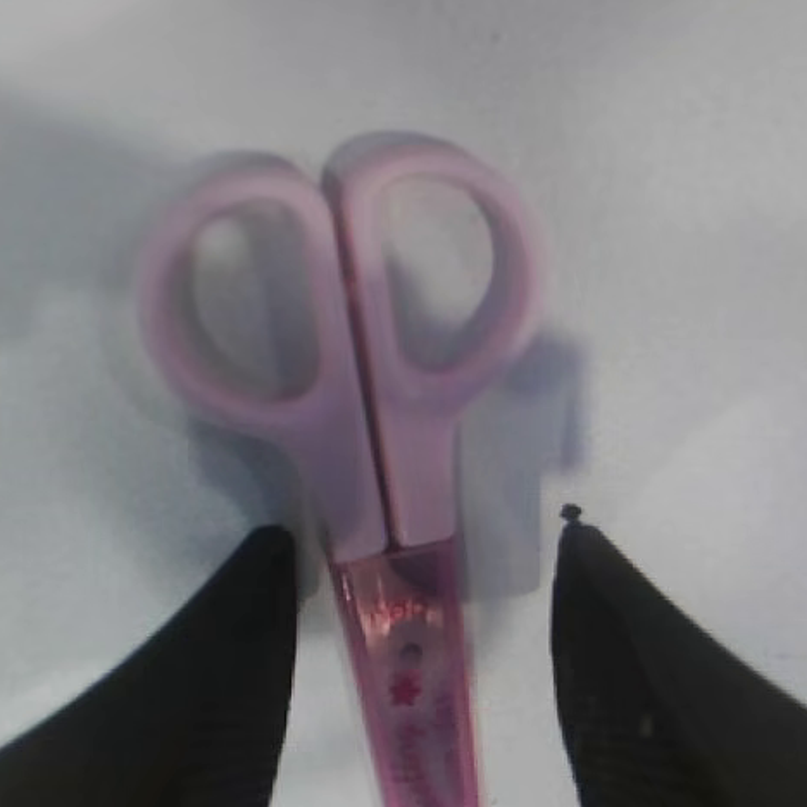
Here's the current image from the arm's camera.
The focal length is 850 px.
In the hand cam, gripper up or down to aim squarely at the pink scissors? It's up.
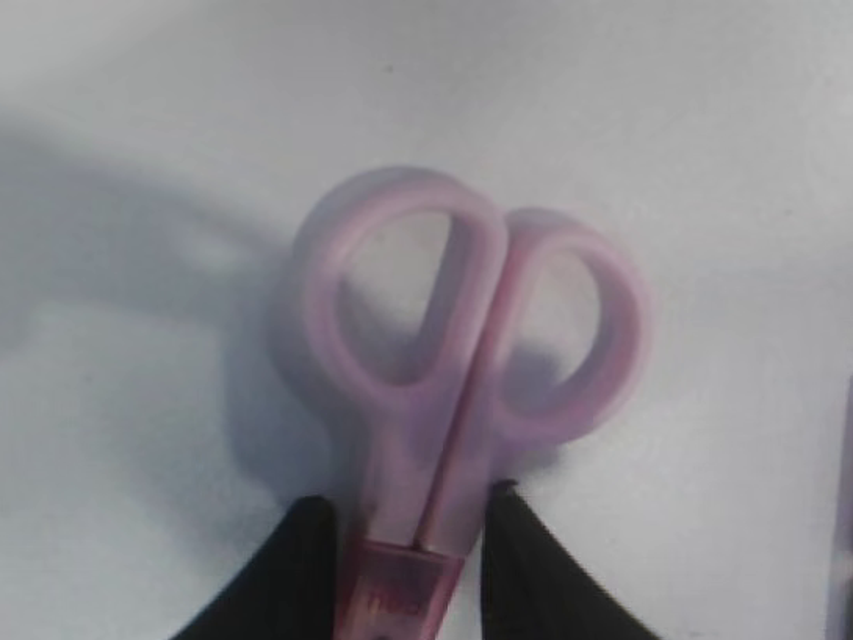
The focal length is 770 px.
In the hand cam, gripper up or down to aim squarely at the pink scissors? It's up.
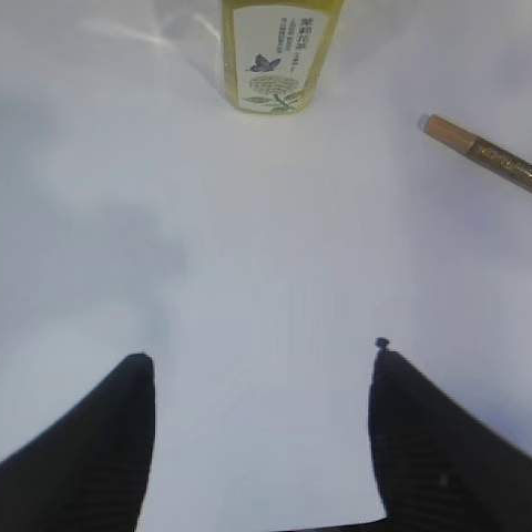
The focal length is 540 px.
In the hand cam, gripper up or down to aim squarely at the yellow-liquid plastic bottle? It's up.
